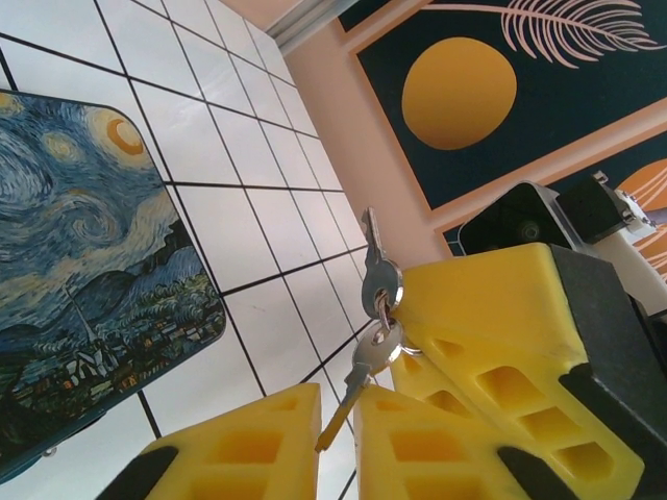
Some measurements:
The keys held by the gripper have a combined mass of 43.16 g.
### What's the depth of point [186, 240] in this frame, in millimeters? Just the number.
213

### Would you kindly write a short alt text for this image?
A yellow robotic gripper holding keys over white tiles beside a Starry Night-style print.

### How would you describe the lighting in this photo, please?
Bright and fairly even.

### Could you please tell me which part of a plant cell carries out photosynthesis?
The chloroplast.

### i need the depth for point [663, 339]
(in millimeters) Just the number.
121

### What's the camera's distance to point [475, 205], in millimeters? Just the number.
676

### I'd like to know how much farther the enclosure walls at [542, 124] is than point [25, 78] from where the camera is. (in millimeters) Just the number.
367

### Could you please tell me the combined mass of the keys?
The keys have a combined mass of 43.16 g.

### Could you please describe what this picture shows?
Yellow gripper fingers hold a small ring of metal keys above a white tiled surface, with a Starry Night-style printed item on the left and dark panels with botanical and round designs at the upper right.

